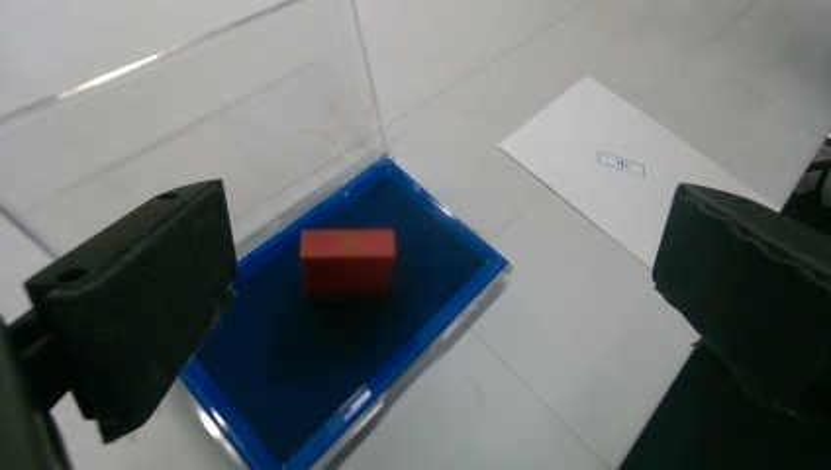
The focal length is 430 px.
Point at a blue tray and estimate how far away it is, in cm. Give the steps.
Position in the image: (298, 361)
Edges: (217, 425), (434, 202)
Size in pixels = √((434 - 217)² + (425 - 202)²) = 311 px
True size ≈ 12.9 cm
Depth = focal length · true size / size in pixels = 430 · 12.9 / 311 = 17.8 cm
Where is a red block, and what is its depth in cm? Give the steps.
Position in the image: (347, 257)
Edges: (302, 265), (392, 265)
Size in pixels = 392 - 302 = 90 px
True size ≈ 3.2 cm
Depth = focal length · true size / size in pixels = 430 · 3.2 / 90 = 15.3 cm
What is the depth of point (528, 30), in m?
0.318
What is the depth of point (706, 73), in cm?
32.4
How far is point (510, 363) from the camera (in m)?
0.192
